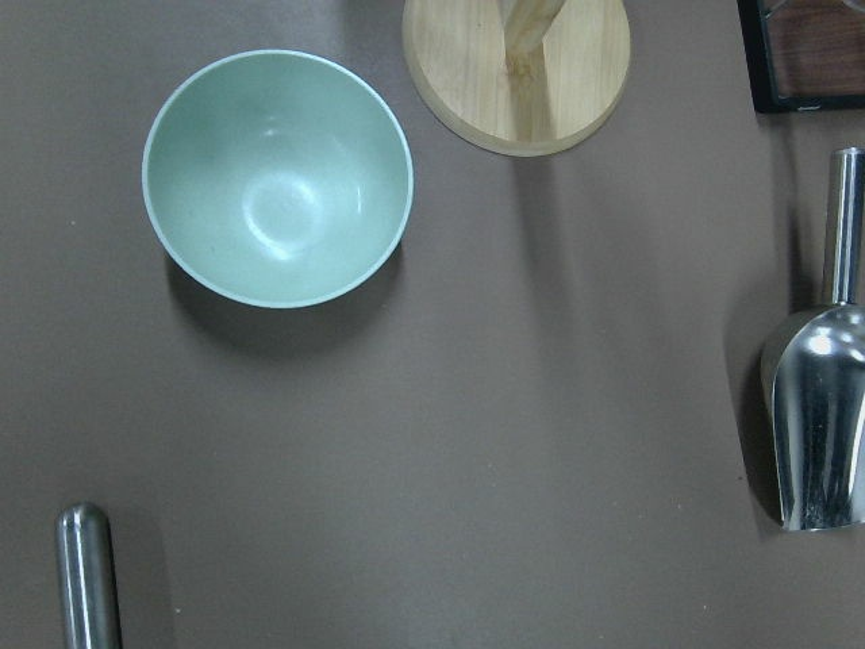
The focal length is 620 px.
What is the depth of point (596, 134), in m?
0.405
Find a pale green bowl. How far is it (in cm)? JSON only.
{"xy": [277, 181], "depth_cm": 36.1}
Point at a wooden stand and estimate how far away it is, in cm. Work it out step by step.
Location: (521, 75)
Opposite edges: (412, 77), (625, 77)
Size in the image = 625 - 412 = 213 px
True size: about 13.6 cm
Depth = focal length * true size / size in the image = 620 * 13.6 / 213 = 39.6 cm
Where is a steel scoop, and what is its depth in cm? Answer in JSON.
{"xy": [812, 365], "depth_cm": 37.7}
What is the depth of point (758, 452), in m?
0.403
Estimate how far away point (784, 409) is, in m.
0.374
